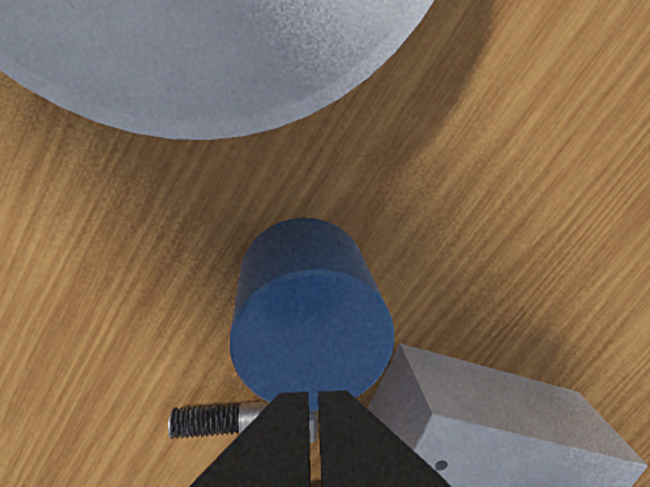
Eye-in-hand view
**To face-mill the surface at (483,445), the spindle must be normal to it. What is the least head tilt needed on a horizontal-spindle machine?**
90 degrees

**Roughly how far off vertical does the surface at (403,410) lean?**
0 degrees

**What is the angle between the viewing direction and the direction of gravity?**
23 degrees

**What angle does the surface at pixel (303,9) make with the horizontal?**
30 degrees

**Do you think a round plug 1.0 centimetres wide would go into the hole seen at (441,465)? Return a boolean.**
false

